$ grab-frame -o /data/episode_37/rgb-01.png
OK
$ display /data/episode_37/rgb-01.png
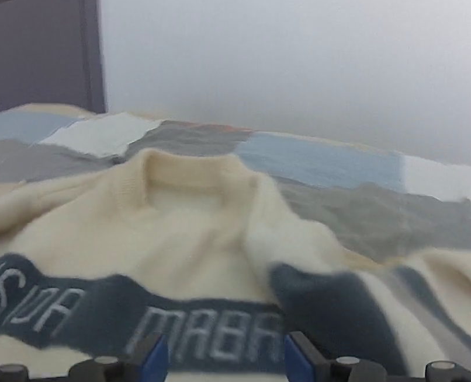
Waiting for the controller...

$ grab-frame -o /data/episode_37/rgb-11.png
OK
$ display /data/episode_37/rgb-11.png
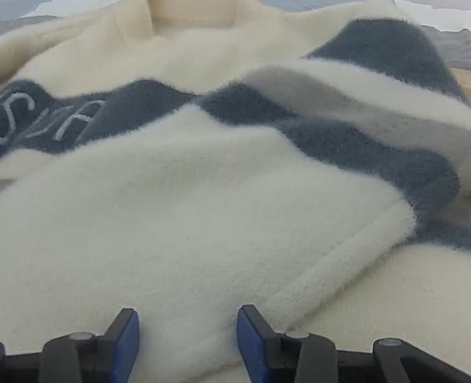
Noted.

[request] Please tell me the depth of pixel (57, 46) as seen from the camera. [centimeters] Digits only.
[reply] 37.8
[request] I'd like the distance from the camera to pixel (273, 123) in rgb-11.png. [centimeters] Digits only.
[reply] 23.0
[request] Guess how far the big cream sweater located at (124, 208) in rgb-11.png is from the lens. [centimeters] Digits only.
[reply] 18.8
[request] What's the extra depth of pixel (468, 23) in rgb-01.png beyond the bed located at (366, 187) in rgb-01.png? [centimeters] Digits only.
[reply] 35.6
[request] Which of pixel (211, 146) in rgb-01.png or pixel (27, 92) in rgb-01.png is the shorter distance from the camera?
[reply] pixel (211, 146) in rgb-01.png
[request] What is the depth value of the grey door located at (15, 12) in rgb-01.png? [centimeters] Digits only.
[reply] 130.3
